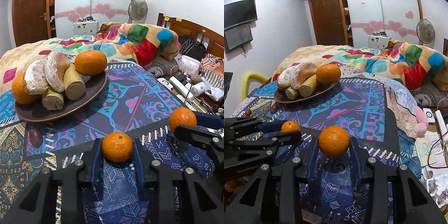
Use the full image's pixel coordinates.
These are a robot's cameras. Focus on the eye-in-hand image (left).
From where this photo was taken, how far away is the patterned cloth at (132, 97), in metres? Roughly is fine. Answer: It's 0.20 metres away.
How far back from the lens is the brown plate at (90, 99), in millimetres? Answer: The camera is 155 millimetres from the brown plate at (90, 99).
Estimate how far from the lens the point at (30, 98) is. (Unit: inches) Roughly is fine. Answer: Estimated at 6 inches.
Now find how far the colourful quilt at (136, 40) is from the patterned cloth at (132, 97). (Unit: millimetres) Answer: Around 575 millimetres.
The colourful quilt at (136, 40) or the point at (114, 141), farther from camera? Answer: The colourful quilt at (136, 40) is the more distant one.
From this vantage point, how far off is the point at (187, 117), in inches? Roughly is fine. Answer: 4 inches.
